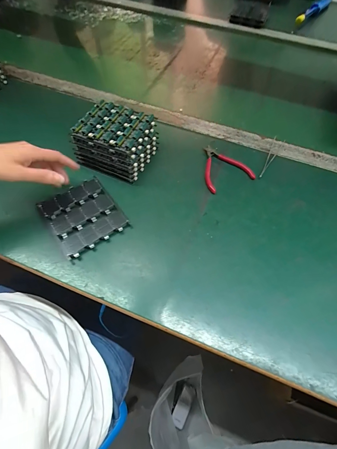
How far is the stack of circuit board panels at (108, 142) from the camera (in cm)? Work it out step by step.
Edges: (75, 124), (155, 153)
Actual size across the line of sight ≈ 16.1 cm
Size in the image = √((155 − 75)² + (153 − 124)²) = 85 px
Focal length ≈ 240 px
Depth = focal length × actual size / size in the image = 240 × 16.1 / 85 = 45.5 cm
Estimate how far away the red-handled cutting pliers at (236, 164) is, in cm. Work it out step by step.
Edges: (204, 176), (255, 176)
Actual size across the line of sight ≈ 9.9 cm
Size in the image = 255 − 204 = 51 px
Depth = focal length × actual size / size in the image = 240 × 9.9 / 51 = 46.6 cm
